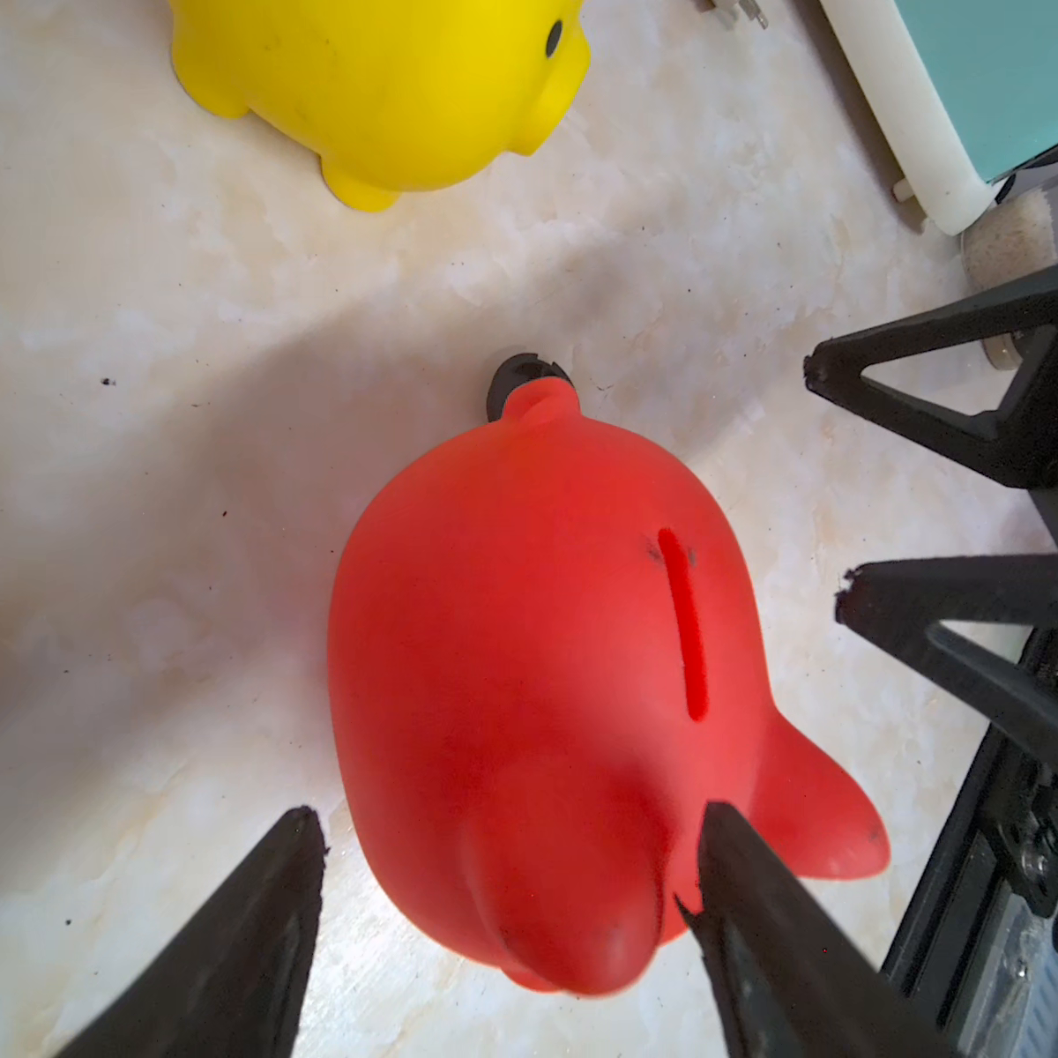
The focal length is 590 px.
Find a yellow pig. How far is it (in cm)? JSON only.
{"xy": [406, 85], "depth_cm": 14.3}
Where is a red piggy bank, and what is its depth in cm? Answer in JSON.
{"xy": [547, 666], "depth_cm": 10.1}
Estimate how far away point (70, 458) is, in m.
0.153
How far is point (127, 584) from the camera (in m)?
0.155
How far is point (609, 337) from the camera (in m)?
0.246
